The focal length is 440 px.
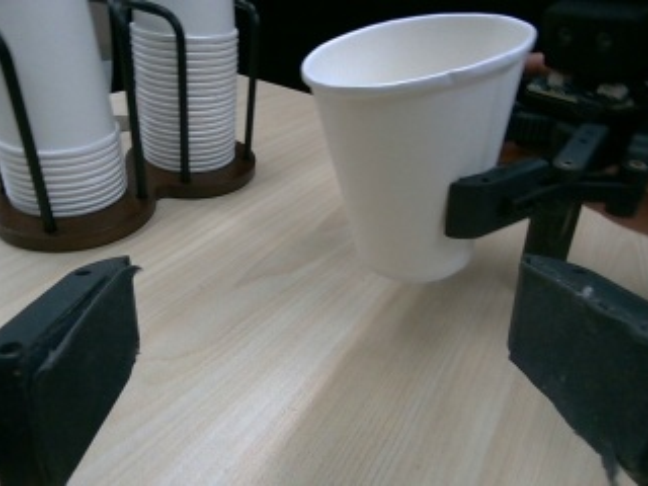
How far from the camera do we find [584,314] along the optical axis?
0.255 feet

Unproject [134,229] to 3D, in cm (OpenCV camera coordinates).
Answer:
(-12.5, -0.9, 28.1)

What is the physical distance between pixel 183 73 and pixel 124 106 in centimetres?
24.2

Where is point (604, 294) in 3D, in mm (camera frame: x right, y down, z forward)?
(48, 9, 79)

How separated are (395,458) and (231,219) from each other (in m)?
0.19

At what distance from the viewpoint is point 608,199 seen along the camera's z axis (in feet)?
0.57

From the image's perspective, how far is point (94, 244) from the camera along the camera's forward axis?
26.0cm

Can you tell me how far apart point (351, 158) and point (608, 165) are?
0.12 metres

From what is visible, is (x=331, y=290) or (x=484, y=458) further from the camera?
(x=331, y=290)

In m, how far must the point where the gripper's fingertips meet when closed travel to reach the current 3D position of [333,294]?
0.15

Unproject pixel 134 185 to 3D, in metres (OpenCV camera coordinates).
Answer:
(-0.137, -0.042, 0.306)

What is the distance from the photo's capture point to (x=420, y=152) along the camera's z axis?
152mm

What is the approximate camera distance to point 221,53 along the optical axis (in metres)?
0.30

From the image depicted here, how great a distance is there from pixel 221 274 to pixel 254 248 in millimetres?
35

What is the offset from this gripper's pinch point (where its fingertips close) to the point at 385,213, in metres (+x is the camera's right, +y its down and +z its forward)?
(0.023, -0.019, 0.058)

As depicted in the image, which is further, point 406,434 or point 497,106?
point 406,434

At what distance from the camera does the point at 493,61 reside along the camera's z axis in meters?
0.14

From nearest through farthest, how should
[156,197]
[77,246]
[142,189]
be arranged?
[77,246] → [142,189] → [156,197]

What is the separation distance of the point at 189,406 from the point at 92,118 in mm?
176

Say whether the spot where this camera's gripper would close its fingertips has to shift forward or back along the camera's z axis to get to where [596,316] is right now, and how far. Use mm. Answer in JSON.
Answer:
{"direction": "back", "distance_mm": 38}

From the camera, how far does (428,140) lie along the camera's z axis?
5.88 inches

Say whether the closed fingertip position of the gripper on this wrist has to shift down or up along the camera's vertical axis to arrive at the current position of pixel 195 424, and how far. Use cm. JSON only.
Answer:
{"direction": "down", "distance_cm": 6.9}

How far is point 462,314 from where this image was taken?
26.5cm

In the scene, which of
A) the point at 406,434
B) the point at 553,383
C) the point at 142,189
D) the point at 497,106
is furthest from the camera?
the point at 142,189

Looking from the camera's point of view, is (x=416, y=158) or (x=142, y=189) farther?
(x=142, y=189)

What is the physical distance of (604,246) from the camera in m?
0.36

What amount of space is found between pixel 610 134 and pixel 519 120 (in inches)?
1.53
